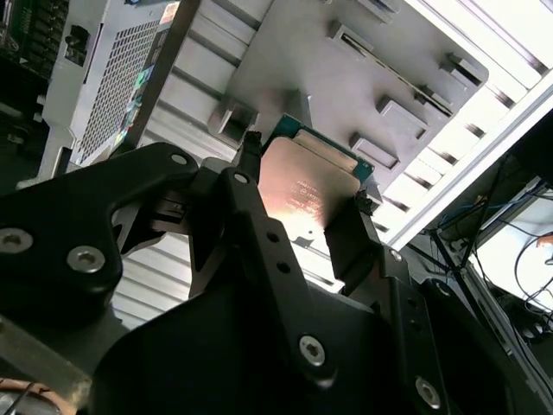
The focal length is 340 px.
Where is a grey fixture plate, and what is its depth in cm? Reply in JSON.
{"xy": [292, 55], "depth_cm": 33.3}
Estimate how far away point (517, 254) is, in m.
1.39
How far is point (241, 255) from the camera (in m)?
0.08
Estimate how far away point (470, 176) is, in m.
0.41
